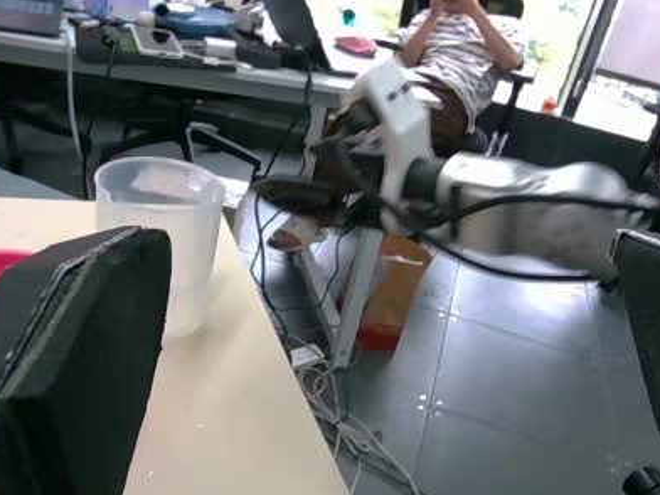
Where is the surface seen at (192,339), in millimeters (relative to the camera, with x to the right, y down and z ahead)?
(-105, 71, 507)

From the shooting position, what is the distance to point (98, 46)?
3.755 feet

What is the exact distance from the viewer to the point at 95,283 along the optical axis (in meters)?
0.073

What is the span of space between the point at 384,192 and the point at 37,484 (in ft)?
1.410

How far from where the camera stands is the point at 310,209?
0.551 metres

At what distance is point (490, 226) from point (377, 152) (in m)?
0.102

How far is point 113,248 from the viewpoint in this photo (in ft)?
0.272

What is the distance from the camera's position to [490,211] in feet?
1.404

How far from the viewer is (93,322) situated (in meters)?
0.070

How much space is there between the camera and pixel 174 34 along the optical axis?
1288 millimetres

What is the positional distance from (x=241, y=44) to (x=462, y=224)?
898 millimetres

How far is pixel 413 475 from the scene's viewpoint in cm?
135.9

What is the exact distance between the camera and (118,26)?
49.71 inches

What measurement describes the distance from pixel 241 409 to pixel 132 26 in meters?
1.043

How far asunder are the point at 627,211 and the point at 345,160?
200 mm

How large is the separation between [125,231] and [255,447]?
34.9cm

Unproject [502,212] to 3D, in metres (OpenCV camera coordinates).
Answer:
(0.111, -0.022, 0.424)

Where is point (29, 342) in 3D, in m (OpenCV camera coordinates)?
(-0.029, 0.009, 0.064)
